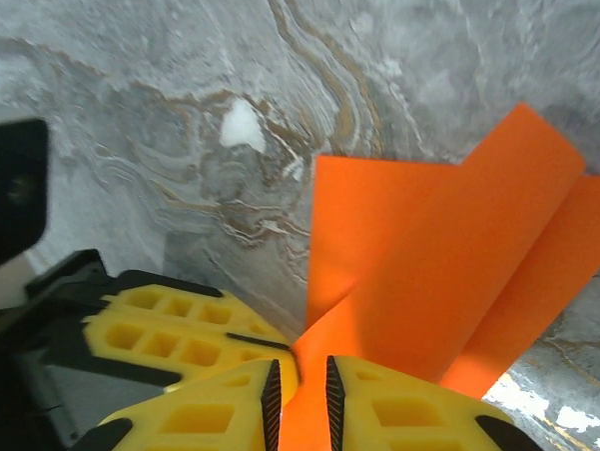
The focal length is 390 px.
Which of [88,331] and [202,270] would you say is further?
[202,270]

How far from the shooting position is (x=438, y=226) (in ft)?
0.323

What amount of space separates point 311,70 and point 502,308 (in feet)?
0.282

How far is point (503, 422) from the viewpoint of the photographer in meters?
0.060

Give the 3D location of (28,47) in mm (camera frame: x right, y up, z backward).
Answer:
(-154, 101, -220)

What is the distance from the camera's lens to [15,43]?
0.228 meters

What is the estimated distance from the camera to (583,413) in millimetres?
93

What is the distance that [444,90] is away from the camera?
9.9cm

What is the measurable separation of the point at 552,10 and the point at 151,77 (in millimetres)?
142

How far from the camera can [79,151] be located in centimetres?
20.7

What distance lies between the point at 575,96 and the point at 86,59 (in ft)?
0.662

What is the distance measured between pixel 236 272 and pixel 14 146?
3.22 inches

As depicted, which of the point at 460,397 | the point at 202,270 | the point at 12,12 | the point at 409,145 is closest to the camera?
the point at 460,397

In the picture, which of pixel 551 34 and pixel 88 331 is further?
pixel 88 331

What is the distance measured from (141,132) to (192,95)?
0.037m

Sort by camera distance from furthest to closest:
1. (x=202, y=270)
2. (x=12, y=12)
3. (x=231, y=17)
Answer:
(x=12, y=12) → (x=202, y=270) → (x=231, y=17)

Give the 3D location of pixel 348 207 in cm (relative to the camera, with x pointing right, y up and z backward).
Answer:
(1.5, 0.5, -11.9)

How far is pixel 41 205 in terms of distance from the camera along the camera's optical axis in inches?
4.95

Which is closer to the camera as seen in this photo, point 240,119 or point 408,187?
point 408,187

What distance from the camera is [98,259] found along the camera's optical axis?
17.2cm

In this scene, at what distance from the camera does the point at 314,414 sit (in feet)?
0.420

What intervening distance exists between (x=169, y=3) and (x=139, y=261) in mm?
115

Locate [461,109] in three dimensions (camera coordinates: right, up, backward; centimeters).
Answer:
(4.1, 2.9, -9.8)
